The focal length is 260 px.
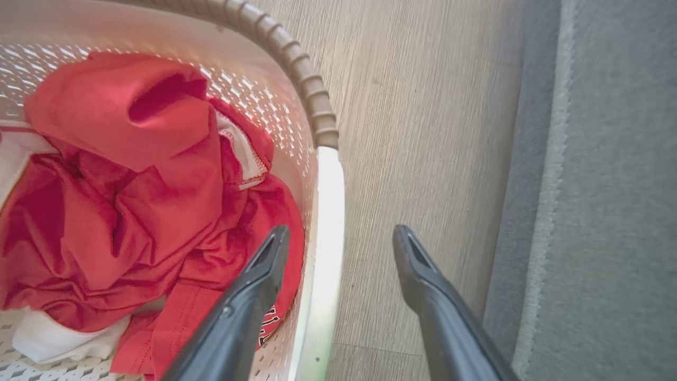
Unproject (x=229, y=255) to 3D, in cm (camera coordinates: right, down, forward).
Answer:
(-8.1, 5.1, 19.5)

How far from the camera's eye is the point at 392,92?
0.861 ft

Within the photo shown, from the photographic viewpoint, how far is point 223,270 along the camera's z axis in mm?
192

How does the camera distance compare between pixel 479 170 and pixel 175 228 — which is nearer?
pixel 175 228

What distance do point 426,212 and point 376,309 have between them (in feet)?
0.353

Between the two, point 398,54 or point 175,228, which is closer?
point 175,228

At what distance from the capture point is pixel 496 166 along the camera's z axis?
0.849ft

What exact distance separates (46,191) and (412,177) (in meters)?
0.292

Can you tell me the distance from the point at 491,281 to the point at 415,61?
9.17 inches

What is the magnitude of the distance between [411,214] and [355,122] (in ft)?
0.354

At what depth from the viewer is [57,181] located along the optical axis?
0.174 metres

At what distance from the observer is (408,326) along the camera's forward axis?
0.254 m

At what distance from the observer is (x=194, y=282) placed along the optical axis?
194mm

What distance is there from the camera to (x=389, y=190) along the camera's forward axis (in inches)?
10.26

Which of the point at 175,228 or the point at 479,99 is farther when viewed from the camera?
the point at 479,99

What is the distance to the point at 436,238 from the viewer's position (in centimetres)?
25.6

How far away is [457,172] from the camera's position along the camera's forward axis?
0.259m

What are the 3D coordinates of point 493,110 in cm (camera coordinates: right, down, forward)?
(15.7, -7.8, 26.0)

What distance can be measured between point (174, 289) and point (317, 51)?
249 millimetres

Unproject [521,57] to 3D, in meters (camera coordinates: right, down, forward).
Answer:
(0.189, -0.135, 0.262)
